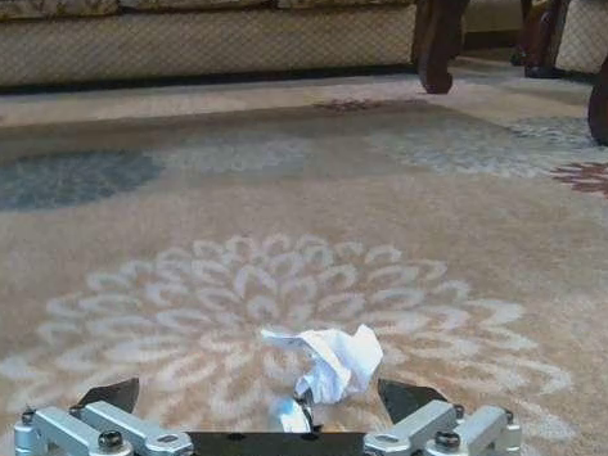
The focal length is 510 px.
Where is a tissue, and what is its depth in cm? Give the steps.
Position in the image: (329, 360)
Edges: (321, 330), (325, 403)
Size in pixels = sqrt((325 - 321)**2 + (403 - 330)**2) = 73 px
True size ~ 5.1 cm
Distance from the camera = focal length * true size / size in pixels = 510 * 5.1 / 73 = 35.6 cm
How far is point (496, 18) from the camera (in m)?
2.508
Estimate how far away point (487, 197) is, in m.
0.720
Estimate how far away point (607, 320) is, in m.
0.438
